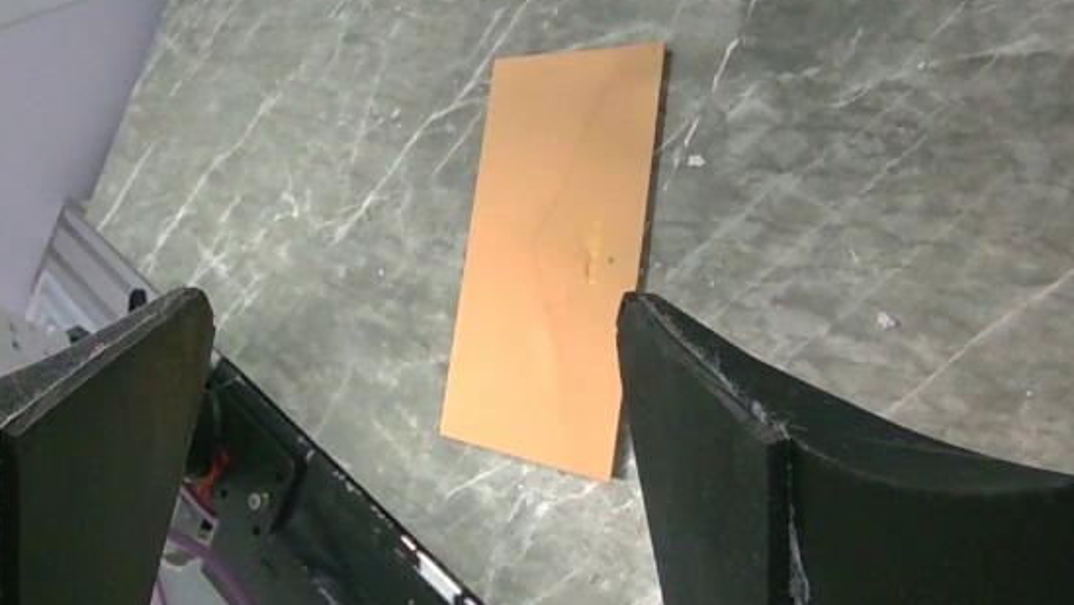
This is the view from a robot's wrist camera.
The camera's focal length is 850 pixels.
- Sanity check: how long is the envelope near 560,255 really?
A) 220 mm B) 403 mm
- A
